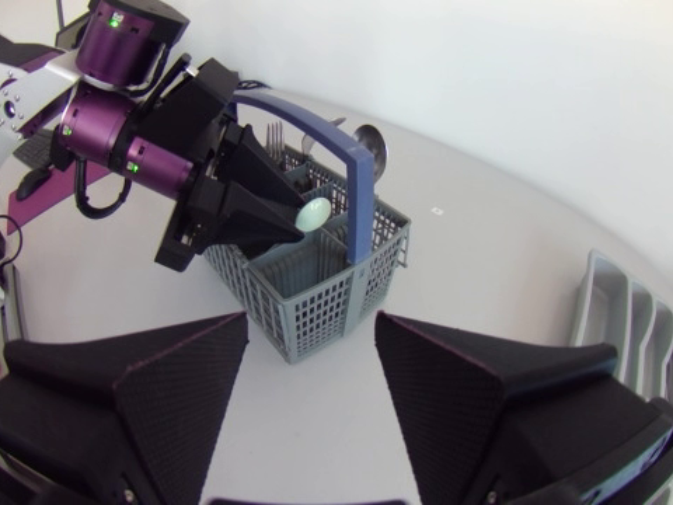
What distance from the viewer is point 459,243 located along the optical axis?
0.458 metres

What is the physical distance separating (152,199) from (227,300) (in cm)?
28.4

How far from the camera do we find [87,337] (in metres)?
0.296

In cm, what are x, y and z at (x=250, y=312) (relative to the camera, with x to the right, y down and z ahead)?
(-9.3, 6.6, 33.5)

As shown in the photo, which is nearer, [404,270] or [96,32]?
[96,32]

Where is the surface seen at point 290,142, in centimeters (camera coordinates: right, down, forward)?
(-9.8, -24.0, 66.3)

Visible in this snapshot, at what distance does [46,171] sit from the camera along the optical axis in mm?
542

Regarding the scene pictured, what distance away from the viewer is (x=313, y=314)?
10.40 inches

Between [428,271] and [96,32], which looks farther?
[428,271]

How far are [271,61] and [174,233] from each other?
985 millimetres

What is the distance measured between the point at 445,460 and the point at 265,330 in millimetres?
273

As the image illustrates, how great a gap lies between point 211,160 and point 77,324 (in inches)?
12.31

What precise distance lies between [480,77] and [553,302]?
1.594 ft

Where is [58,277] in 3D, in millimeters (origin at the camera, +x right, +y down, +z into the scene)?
(-426, 45, 352)

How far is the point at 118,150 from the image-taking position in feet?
0.543

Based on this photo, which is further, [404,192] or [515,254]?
[404,192]

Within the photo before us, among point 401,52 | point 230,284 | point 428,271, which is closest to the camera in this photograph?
point 230,284

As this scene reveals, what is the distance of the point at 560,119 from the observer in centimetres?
49.7

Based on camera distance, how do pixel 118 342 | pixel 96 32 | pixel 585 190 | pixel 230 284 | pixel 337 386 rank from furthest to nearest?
pixel 585 190 > pixel 230 284 > pixel 337 386 > pixel 96 32 > pixel 118 342

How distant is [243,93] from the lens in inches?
11.21

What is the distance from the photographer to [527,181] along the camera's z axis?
0.620 metres

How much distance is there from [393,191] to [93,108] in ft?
1.547

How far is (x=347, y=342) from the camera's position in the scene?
0.333 metres
